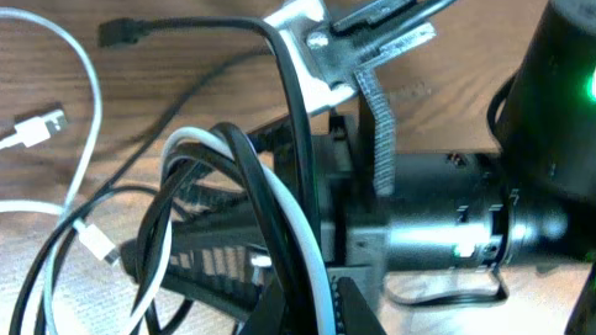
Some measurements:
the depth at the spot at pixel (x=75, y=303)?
approx. 25.7 centimeters
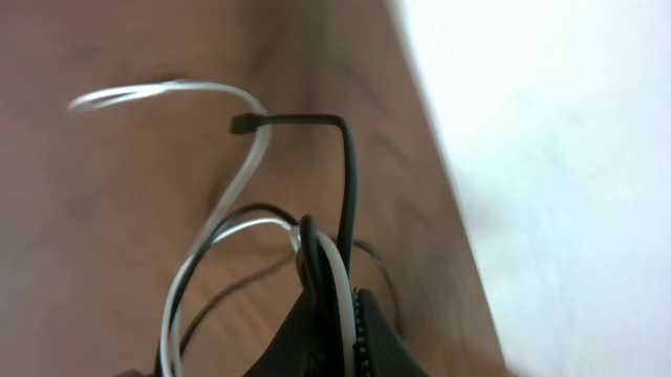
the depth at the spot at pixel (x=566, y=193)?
approx. 39.9 centimeters
